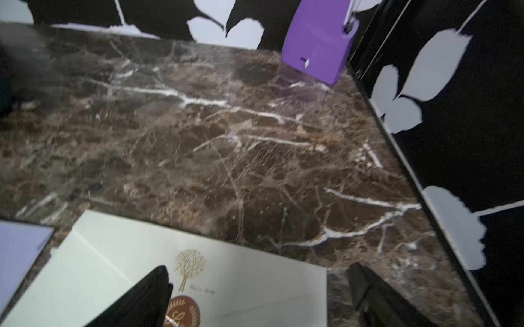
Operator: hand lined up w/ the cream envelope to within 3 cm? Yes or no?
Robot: no
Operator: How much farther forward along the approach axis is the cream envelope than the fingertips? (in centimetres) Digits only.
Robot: 3.1
